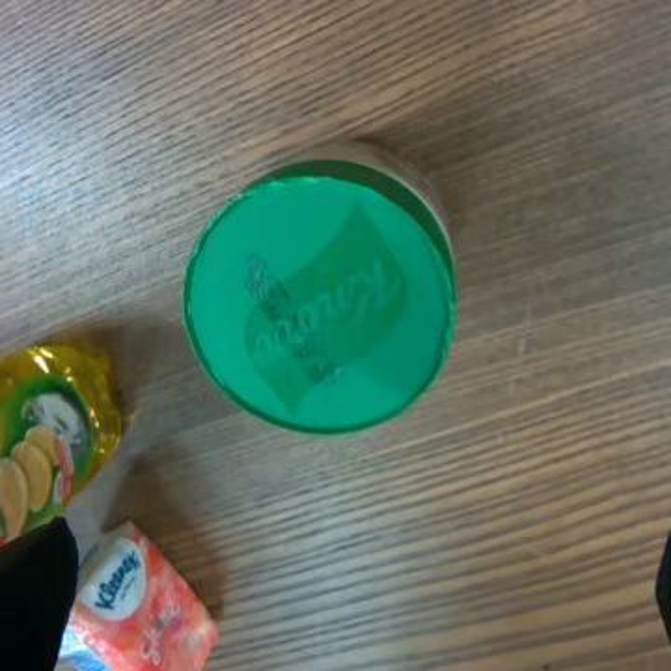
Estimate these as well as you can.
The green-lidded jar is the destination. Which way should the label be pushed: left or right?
right

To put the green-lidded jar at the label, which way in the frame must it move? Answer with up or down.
down

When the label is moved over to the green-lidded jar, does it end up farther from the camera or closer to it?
closer

